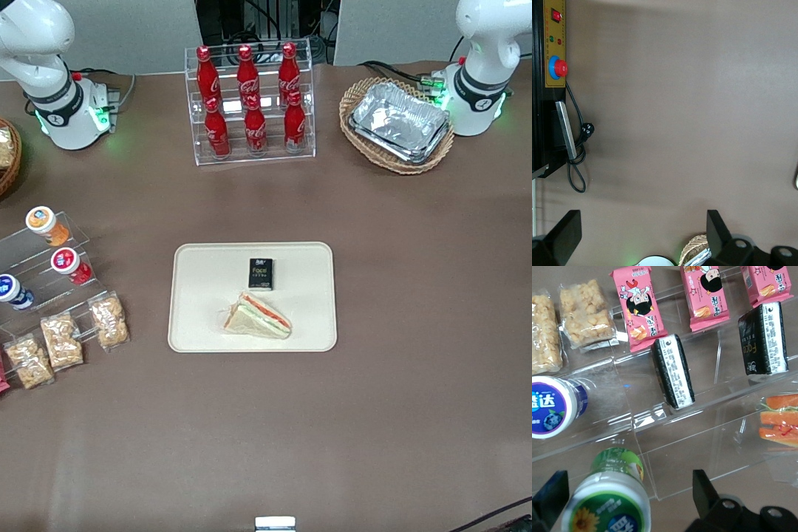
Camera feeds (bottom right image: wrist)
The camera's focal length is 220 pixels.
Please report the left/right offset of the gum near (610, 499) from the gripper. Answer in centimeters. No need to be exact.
Left 1 cm

